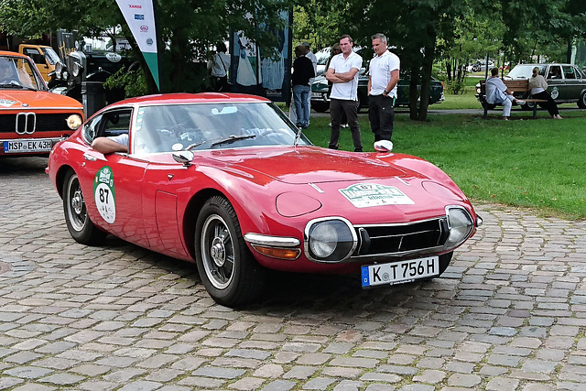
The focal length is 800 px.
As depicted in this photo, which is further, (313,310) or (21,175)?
(21,175)

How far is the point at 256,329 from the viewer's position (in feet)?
15.2

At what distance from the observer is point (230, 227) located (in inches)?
190

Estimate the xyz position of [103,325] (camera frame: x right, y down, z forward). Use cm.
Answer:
(-112, 77, 473)

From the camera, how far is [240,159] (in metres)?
5.44

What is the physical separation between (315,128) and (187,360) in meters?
14.7

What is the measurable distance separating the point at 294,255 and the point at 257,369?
2.63ft

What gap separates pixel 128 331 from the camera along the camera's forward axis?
15.1 ft

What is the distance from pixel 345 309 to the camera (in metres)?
4.99

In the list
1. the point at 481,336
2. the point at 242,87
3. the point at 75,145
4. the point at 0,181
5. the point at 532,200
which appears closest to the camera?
the point at 481,336

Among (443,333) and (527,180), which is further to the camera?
(527,180)

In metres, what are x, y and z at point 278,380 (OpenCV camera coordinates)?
(-0.07, 0.88, 3.80)

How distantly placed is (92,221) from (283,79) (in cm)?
1509

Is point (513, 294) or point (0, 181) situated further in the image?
point (0, 181)

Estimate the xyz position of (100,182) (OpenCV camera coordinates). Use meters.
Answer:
(-1.52, -0.10, 6.34)

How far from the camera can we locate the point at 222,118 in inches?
240

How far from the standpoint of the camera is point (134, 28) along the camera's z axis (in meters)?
10.5

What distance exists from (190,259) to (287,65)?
15.9 meters

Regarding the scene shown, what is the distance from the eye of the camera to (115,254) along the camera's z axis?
21.9ft

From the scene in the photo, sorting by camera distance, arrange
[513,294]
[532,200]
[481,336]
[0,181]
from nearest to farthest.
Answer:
[481,336] → [513,294] → [532,200] → [0,181]

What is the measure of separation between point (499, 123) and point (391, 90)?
1000cm

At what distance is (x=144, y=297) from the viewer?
17.6 ft

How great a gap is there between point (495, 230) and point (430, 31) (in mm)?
13583
